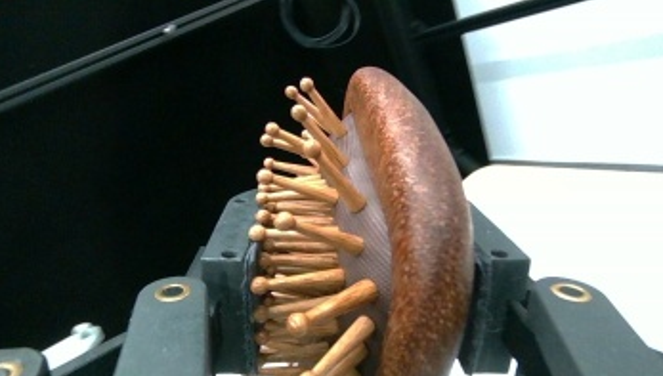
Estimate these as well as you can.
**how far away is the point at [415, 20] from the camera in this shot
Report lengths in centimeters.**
Roughly 139.6 centimeters.

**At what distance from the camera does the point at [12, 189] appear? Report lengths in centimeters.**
Approximately 93.7 centimeters.

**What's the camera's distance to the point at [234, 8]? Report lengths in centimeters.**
The camera is 116.1 centimeters from the point at [234, 8].

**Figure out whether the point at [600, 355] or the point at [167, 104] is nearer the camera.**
The nearer one is the point at [600, 355].

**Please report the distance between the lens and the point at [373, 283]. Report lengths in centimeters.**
The depth is 8.1 centimeters.

